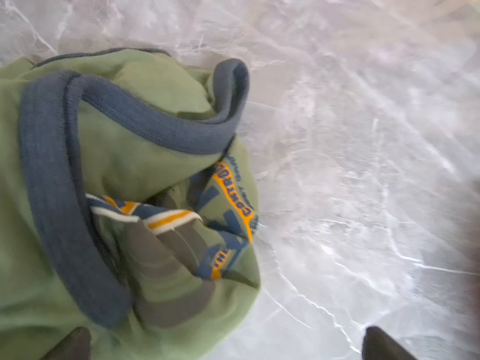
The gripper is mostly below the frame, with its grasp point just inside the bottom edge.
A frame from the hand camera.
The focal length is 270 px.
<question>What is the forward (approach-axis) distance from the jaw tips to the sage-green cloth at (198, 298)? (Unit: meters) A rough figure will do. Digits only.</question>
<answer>0.03</answer>
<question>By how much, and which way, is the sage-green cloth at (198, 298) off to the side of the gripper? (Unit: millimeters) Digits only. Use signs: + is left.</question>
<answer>11</answer>
